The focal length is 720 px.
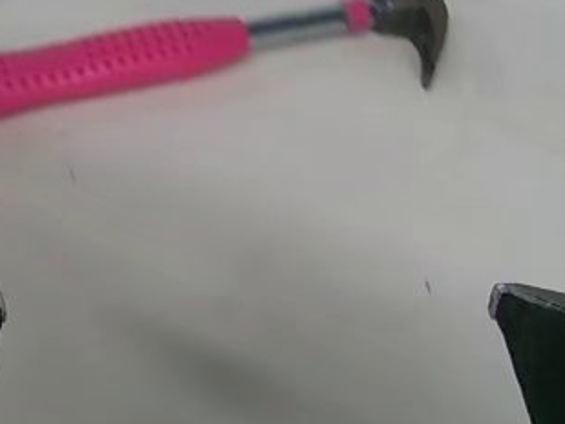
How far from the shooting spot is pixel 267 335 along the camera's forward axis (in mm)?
170

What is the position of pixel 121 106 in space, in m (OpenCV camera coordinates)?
(-0.050, -0.032, 0.220)

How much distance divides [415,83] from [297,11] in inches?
1.91

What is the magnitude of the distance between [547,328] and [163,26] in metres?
0.174

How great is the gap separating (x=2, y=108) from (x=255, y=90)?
0.078 meters

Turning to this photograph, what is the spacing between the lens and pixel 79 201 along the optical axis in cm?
19.3

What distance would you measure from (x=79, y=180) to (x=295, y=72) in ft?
0.267

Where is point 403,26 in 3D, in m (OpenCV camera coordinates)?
(0.041, -0.064, 0.260)

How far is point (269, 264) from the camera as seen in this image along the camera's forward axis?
7.31 inches

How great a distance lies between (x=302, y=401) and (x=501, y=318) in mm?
64

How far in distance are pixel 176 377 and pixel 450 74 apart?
0.145 meters

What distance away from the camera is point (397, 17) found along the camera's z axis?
0.849 ft

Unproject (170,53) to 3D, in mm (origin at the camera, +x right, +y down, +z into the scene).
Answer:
(-35, -50, 228)

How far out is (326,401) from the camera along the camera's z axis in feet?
0.509

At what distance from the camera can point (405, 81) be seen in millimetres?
242

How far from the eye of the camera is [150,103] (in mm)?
222

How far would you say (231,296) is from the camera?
0.177m

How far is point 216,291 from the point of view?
0.583 ft
